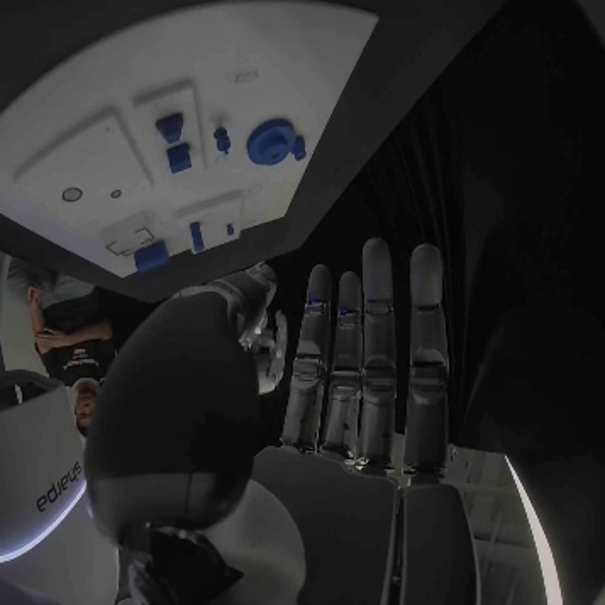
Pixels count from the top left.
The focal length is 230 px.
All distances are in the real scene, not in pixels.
| distance the spot at pixel 180,221 to the spot at pixel 261,244 | 310 millimetres |
| the spot at pixel 87,390 observed depth | 984 millimetres |
| depth at the spot at pixel 261,244 | 610 millimetres |
